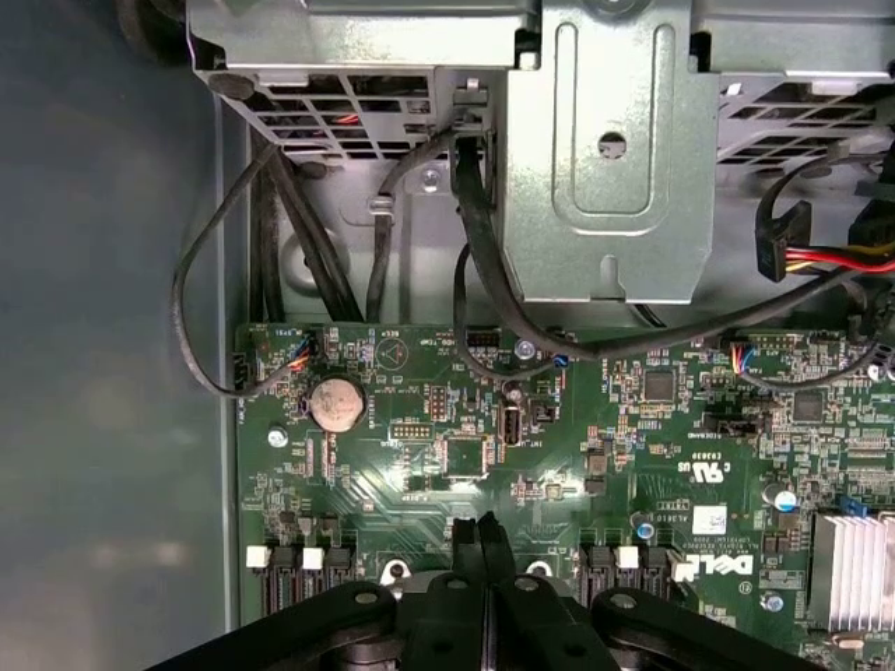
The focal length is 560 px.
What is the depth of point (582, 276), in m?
0.127
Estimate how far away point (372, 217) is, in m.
0.225
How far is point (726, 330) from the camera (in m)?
0.199
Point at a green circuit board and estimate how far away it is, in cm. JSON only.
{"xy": [653, 450], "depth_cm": 21.3}
